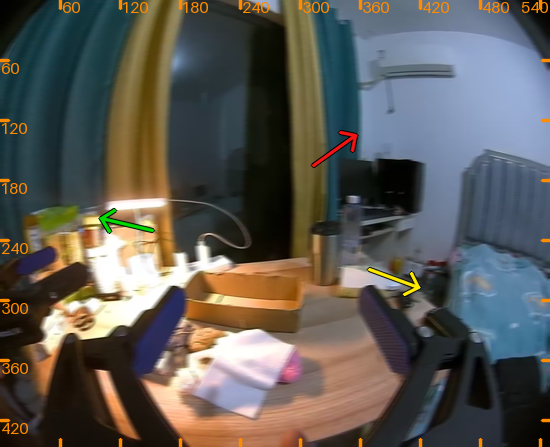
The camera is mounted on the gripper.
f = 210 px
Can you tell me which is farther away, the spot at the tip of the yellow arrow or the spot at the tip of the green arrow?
The spot at the tip of the yellow arrow.
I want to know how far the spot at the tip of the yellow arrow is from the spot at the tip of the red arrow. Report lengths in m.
About 1.52 m.
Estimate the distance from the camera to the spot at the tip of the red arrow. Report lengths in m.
About 1.53 m.
